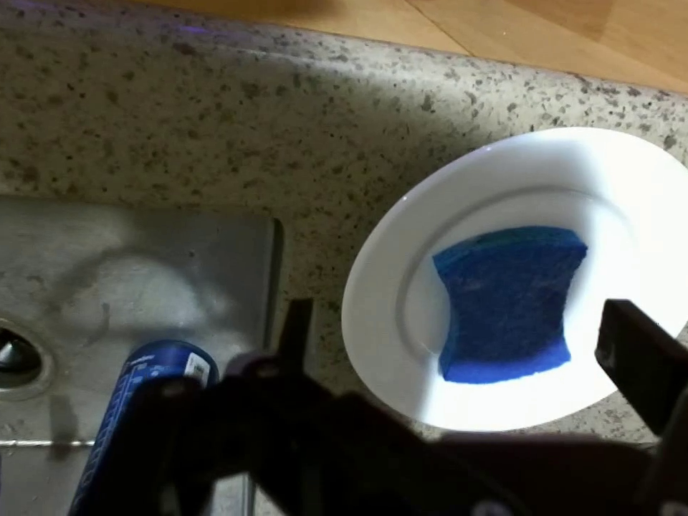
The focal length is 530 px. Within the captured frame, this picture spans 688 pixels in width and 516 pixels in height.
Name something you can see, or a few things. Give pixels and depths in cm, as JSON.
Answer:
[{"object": "blue sponge", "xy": [507, 309], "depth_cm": 31.7}, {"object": "speckled countertop", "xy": [131, 136], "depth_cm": 24.6}, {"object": "steel sink", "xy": [60, 236], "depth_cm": 44.8}, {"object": "white plate", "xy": [654, 216], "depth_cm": 29.4}]

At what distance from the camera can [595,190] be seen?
0.926 feet

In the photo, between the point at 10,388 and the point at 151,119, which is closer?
the point at 151,119

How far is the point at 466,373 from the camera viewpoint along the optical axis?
1.128 ft

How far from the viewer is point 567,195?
28.4 centimetres

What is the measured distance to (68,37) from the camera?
220 mm

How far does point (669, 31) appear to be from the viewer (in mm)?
493

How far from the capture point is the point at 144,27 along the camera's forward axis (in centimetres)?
22.2

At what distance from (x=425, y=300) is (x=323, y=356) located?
77 mm

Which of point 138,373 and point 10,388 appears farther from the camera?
point 10,388

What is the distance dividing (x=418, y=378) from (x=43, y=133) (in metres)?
0.251

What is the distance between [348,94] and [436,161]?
0.196 ft

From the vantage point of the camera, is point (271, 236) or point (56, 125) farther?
point (271, 236)

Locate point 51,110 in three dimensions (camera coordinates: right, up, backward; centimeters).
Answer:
(-12.9, 6.5, -23.6)

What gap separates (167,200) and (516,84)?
182mm

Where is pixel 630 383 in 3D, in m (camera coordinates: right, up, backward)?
(0.077, -0.034, -0.140)

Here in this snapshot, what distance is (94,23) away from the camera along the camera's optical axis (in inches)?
8.64

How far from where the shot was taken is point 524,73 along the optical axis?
25.9 cm
